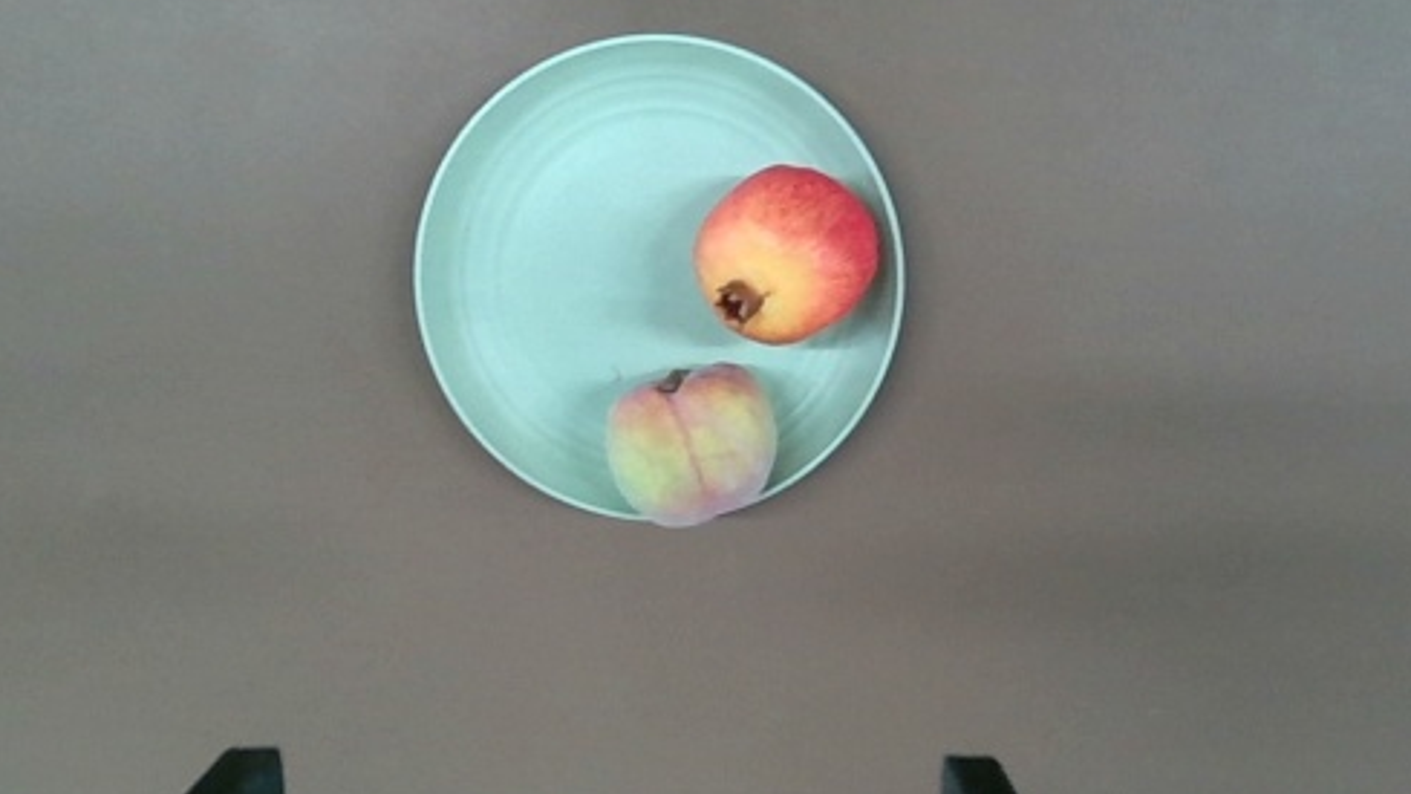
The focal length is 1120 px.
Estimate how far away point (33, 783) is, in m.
0.604
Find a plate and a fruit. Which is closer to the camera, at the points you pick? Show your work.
Plate: at (558, 298), depth ≈ 54.1 cm
Fruit: at (693, 440), depth ≈ 48.1 cm
Compare the depths: 48.1 < 54.1
Closer to the camera: fruit
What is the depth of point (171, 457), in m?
0.568
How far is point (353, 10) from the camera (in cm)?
52.6
